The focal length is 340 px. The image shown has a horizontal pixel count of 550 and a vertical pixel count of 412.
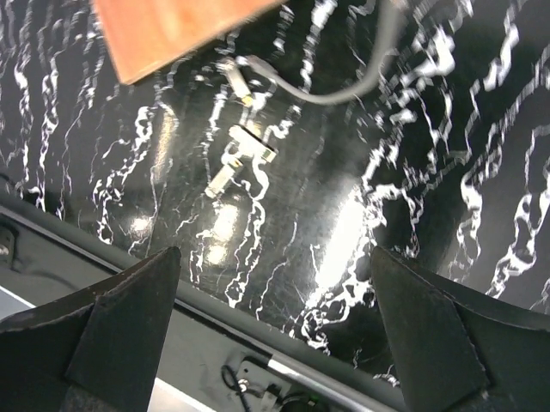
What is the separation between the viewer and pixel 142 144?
437 mm

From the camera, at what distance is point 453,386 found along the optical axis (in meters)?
0.080

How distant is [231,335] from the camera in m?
0.446

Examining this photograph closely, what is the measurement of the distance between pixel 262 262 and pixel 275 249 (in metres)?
0.024

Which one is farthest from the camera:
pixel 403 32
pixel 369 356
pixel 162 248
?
pixel 162 248

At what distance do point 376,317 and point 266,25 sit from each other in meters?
0.347

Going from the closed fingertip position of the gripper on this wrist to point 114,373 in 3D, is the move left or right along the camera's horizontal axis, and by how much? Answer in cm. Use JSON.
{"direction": "left", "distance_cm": 4.3}

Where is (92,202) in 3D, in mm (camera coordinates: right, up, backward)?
(-266, 11, -479)

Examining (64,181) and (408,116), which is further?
(64,181)

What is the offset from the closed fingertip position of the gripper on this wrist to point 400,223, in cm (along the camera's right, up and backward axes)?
(13.1, 0.5, -20.7)

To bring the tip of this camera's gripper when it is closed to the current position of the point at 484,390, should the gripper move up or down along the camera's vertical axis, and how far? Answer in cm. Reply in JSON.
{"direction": "down", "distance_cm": 1.8}

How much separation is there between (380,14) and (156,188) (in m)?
0.328

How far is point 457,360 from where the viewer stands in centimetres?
7.8

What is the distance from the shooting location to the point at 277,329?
0.425 meters

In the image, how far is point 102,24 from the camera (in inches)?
16.22

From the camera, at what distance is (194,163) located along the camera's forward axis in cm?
41.9

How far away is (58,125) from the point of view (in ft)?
1.555

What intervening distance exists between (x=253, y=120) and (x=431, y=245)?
238mm

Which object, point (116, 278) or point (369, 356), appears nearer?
point (116, 278)

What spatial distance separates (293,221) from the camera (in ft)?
1.288

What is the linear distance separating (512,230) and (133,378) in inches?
13.96

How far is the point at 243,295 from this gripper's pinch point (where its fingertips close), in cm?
29.7

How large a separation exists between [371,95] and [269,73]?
112 millimetres

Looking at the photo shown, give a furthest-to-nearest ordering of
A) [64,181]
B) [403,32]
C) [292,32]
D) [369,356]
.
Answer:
[64,181] > [369,356] > [292,32] > [403,32]

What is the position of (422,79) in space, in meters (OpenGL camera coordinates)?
(0.141, 0.128, -0.328)

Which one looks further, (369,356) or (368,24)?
(369,356)

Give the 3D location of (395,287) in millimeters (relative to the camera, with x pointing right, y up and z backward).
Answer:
(41, -27, -117)
